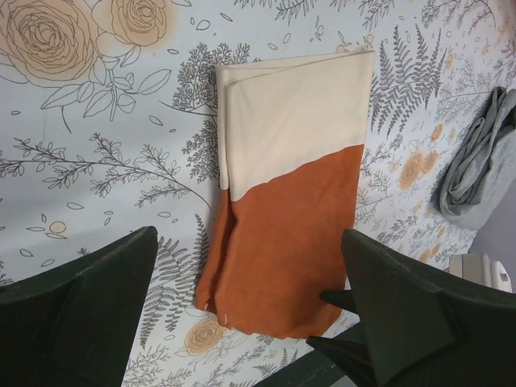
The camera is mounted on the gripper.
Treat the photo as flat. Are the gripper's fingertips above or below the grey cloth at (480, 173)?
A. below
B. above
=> A
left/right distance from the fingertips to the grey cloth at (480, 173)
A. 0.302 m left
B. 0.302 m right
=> B
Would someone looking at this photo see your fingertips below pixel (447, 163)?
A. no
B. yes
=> B
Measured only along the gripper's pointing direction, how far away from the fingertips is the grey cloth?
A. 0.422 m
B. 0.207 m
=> B
